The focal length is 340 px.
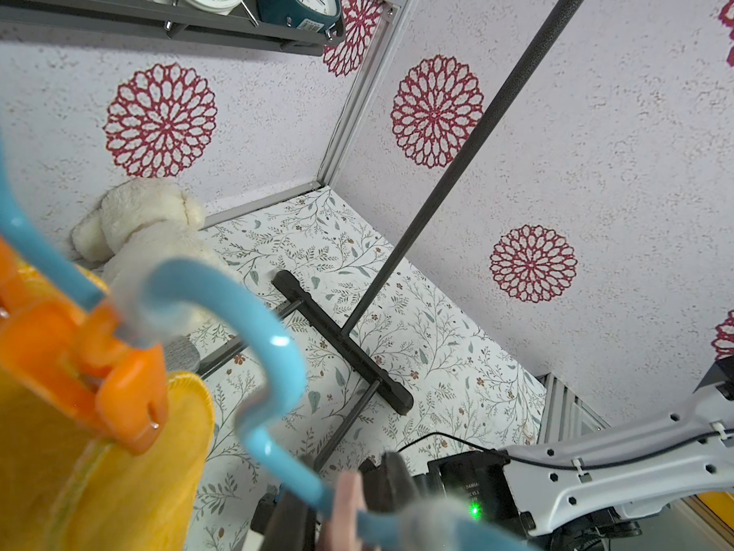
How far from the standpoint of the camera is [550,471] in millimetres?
301

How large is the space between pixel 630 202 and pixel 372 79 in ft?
1.953

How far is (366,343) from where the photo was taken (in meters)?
0.640

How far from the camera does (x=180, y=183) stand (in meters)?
0.580

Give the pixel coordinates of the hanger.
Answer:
(276, 347)

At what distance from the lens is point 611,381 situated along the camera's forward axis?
77.5cm

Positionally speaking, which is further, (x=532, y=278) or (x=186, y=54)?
(x=532, y=278)

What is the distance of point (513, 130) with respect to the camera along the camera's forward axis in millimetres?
710

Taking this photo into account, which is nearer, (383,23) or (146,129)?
(146,129)

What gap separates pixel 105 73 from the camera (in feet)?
1.271

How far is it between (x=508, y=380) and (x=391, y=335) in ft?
0.959

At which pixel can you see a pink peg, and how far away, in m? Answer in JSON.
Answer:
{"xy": [347, 516], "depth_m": 0.070}

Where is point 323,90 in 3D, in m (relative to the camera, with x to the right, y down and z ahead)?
(-0.099, -0.380, 0.744)

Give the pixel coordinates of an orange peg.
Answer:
[79, 359]

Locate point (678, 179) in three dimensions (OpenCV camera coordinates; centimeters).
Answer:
(53.8, -15.4, 60.2)

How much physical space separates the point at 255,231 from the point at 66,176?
1.058 feet

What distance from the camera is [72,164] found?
0.418 m

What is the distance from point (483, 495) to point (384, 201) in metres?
0.726

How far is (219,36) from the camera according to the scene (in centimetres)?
34.4

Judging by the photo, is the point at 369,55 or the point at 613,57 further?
the point at 369,55
